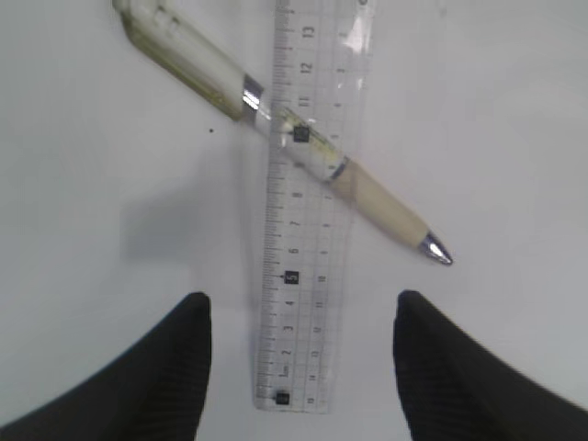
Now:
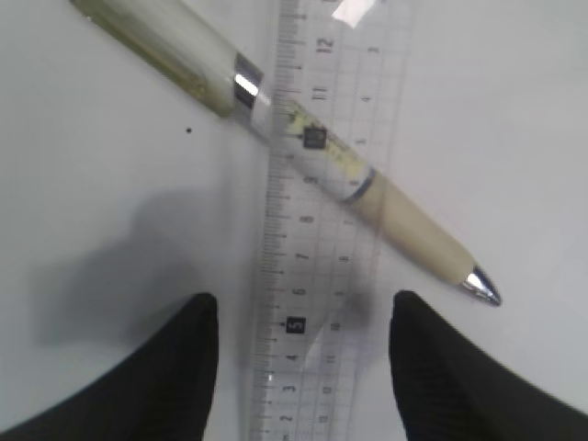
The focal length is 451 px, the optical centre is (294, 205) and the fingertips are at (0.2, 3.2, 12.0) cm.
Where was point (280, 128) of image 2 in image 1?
[276, 127]
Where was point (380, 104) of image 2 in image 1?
[348, 109]
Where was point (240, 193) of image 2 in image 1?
[248, 175]
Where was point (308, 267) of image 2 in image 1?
[299, 232]
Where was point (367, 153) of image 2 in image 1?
[341, 145]
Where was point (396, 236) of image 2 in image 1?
[365, 209]
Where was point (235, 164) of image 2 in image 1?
[244, 154]
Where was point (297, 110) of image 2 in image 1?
[288, 114]
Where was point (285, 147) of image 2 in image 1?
[280, 141]
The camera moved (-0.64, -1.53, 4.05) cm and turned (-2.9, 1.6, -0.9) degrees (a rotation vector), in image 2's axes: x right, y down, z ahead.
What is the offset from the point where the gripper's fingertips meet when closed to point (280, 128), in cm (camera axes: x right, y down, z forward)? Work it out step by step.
Match in image 1: (276, 127)
Lens distortion: small
With the camera's turn undone = (276, 127) rotated by (2.9, -1.6, 0.9) degrees = (265, 103)
Shift in y = 103 − 128 = -25 px
Pixels from centre = 103 − 205 = -102 px
Depth = (focal length × move down − pixels from centre × move ahead) / shift = (451 × (-1.53) − (-102) × 4.05) / (-25) = (-690.03 − (-413.1)) / (-25) = -276.93 / (-25) = 11.1 cm
Right of the camera = (x − centre x) × depth / focal length = (280 − 294) × 11.1 / 451 = -0.3 cm
Down from the camera = (y − centre y) × depth / focal length = (128 − 205) × 11.1 / 451 = -1.9 cm
From the fingertips = (right, down, depth) − fingertips = (-0.3, -1.9, 11.1) − (0.2, 3.2, 12.0) = (-0.5, -5.1, -0.9) cm
Between the fingers? no
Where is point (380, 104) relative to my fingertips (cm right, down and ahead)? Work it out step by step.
Match in image 1: (348, 109)
Lens distortion: small
With the camera's turn undone = (348, 109) rotated by (2.9, -1.6, 0.9) degrees = (338, 86)
Shift in x = 338 − 380 = -42 px
Pixels from centre = 338 − 294 = 44 px
Depth = (focal length × move right − pixels from centre × move ahead) / shift = (451 × (-0.64) − 44 × 4.05) / (-42) = (-288.64 − 178.2) / (-42) = -466.84 / (-42) = 11.1 cm
Right of the camera = (x − centre x) × depth / focal length = (380 − 294) × 11.1 / 451 = 2.1 cm
Down from the camera = (y − centre y) × depth / focal length = (104 − 205) × 11.1 / 451 = -2.5 cm
From the fingertips = (right, down, depth) − fingertips = (2.1, -2.5, 11.1) − (0.2, 3.2, 12.0) = (1.9, -5.7, -0.9) cm
Between the fingers? no
